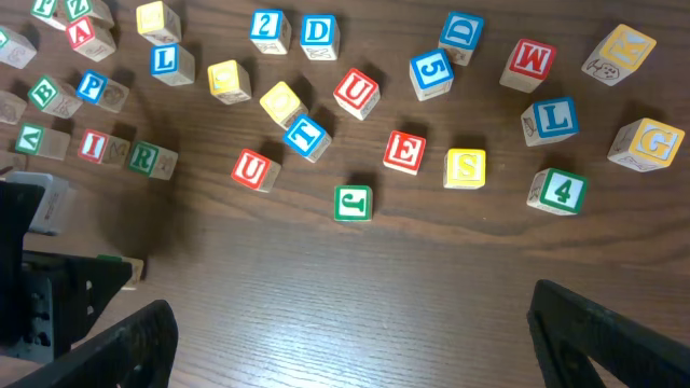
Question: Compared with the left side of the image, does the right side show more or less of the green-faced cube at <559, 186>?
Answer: more

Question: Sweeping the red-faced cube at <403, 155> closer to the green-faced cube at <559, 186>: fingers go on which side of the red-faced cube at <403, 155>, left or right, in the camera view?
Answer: left

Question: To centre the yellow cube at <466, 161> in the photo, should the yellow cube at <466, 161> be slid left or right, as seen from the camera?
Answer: left

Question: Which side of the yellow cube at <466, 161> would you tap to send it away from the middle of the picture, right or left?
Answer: left

